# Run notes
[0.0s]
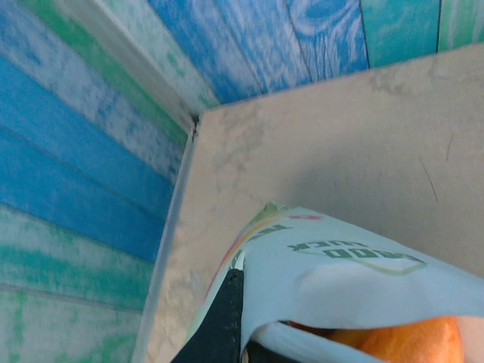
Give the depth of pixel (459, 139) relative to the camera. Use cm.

35.7 cm

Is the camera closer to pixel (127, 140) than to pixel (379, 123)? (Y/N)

N

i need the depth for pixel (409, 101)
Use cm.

41.0 cm

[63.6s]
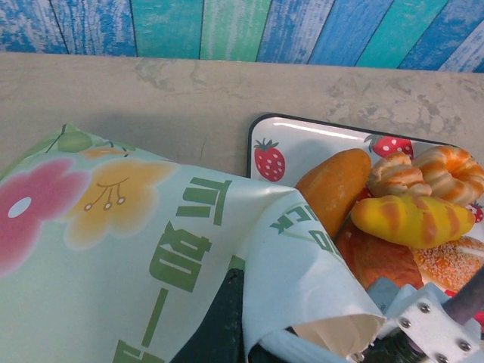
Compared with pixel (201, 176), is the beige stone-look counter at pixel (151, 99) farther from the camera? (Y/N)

Y

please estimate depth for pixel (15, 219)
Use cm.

16.2 cm

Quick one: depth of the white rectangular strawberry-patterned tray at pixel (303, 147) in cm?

40.6 cm

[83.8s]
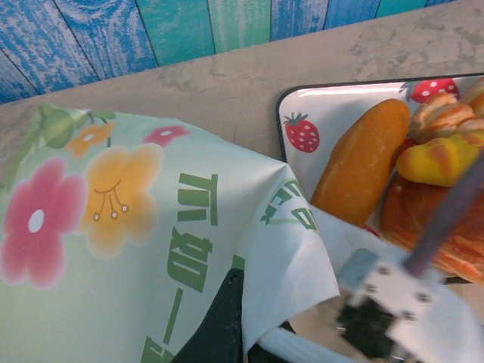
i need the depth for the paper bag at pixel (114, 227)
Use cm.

15.9 cm

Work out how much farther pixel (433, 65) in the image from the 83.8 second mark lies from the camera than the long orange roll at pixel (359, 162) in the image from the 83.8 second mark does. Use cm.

13.8 cm

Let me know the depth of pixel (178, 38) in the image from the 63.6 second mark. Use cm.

43.6 cm

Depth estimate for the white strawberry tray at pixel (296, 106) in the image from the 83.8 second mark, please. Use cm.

39.9 cm

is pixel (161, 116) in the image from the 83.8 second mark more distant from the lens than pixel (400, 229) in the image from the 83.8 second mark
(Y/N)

Y

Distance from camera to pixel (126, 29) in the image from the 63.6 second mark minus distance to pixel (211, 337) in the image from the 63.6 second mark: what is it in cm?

35.0 cm

